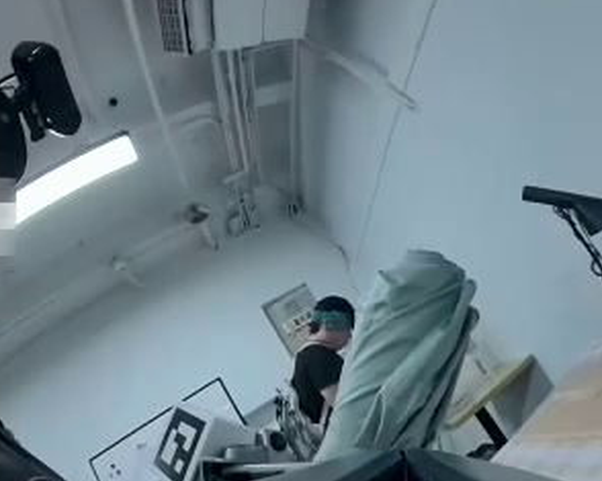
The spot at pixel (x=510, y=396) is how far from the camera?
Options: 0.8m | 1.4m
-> 1.4m
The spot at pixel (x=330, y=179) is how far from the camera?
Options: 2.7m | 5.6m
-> 2.7m
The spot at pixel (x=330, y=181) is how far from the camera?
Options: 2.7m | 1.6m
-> 2.7m
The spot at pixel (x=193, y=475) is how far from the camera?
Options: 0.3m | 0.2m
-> 0.2m
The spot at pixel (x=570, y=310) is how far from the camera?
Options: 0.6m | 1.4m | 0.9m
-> 0.9m
